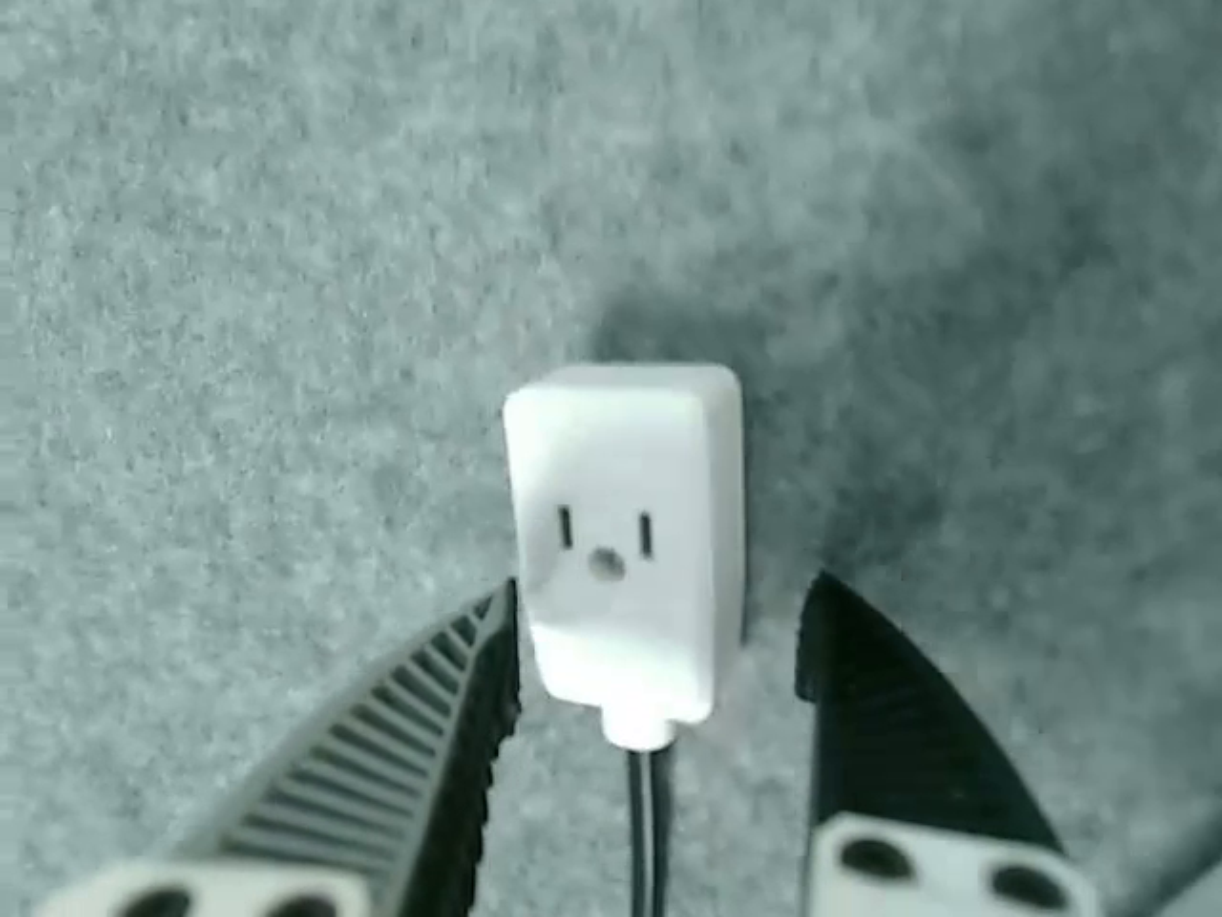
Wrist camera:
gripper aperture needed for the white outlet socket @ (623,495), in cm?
3.9 cm

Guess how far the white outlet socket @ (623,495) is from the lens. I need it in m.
0.133 m

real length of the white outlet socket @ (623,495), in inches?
2.6 in

